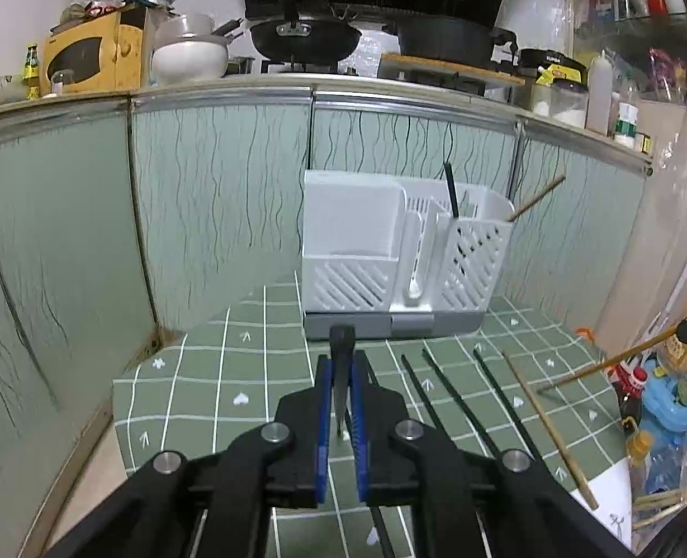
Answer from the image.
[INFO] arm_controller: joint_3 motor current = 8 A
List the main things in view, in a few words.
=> White plastic holder, black and brown sticks, pans, bottles, gripper
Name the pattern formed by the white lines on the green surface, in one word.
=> Grid
At what distance from the camera does the point at column 421, row 391 appear, in millimeters? Leave out the unit.
=> 340
Which is at a greater distance from the camera, the white slotted utensil holder at column 393, row 253 or the point at column 562, row 58?
=> point at column 562, row 58
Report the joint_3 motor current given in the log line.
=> 8 A
Depth of the point at column 148, row 97 minus depth of the point at column 459, row 224, in millimeters? Leave out the unit.
=> 274
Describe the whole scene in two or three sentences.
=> A black gripper reaches over a green, white-lined surface where several thin black and brown sticks lie. A white plastic holder with slotted sides stands at the back, with a couple of sticks in it. Behind it is a curved, frosted-panel counter topped with pans, containers and bottles.
